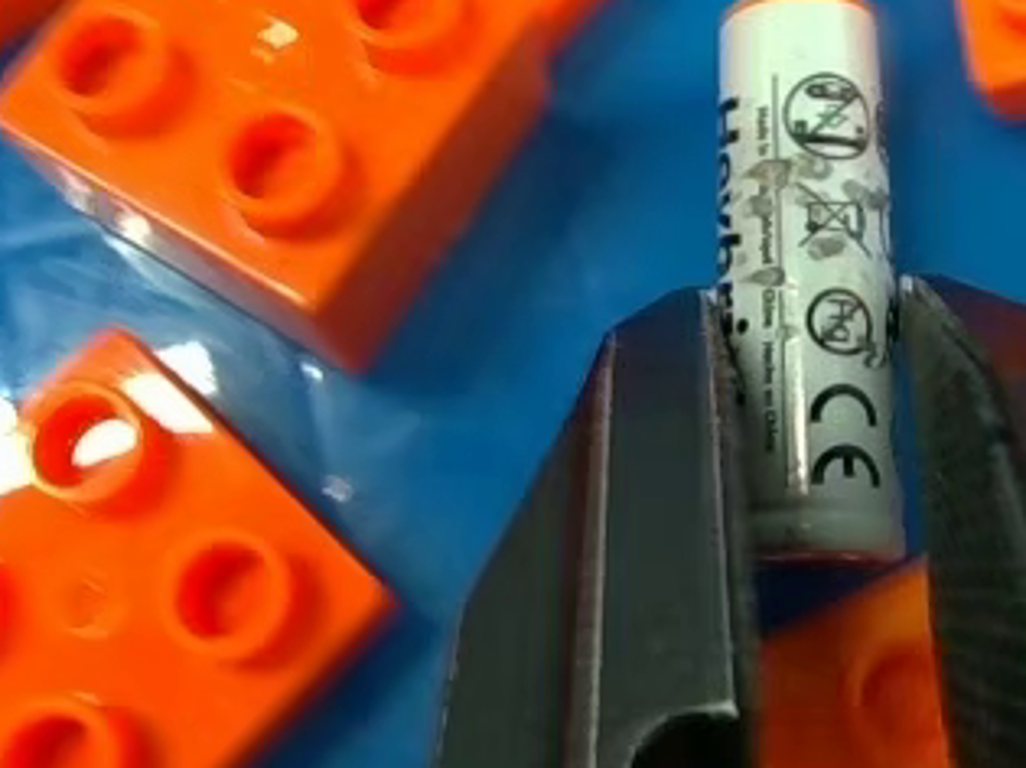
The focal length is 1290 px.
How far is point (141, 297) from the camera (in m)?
0.12
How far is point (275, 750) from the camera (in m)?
0.10
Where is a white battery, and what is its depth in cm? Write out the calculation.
Pixel: (806, 271)
Opposite edges: (717, 276), (889, 269)
Size in pixels = √((889 − 717)² + (276 − 269)²) = 172 px
Real size ≈ 1.3 cm
Depth = focal length × real size / size in pixels = 1290 × 1.3 / 172 = 9.8 cm
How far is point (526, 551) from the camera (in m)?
0.07
